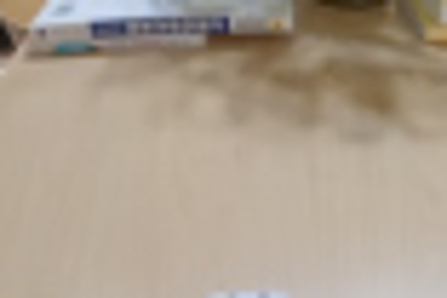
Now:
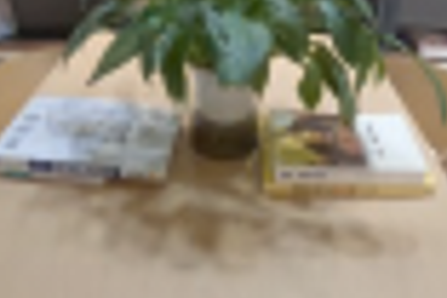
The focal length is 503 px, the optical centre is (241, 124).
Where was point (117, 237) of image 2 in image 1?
[244, 108]
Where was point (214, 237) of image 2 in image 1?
[388, 96]
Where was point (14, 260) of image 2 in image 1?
[87, 159]
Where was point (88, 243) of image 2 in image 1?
[202, 121]
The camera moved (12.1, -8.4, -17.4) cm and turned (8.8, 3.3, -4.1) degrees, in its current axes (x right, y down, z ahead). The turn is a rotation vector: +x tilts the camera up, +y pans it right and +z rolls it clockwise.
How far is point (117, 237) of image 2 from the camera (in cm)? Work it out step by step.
Match in image 1: (244, 108)
Lens distortion: too large to triangulate
Depth ≈ 55.1 cm
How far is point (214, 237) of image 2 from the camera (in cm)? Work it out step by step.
Match in image 1: (388, 96)
Lens distortion: small
With the camera's turn undone = (388, 96) rotated by (-8.8, -3.3, 4.1) degrees = (356, 183)
Disparity in x = 356 - 214 = 142 px
Pixels from centre = 356 - 241 = 115 px
Depth = (focal length · move right - pixels from centre · move ahead) / disparity = (503 · 12.1 - 115 · (-17.4)) / 142 = (6086.3 - (-2001)) / 142 = 8087.3 / 142 = 57.0 cm
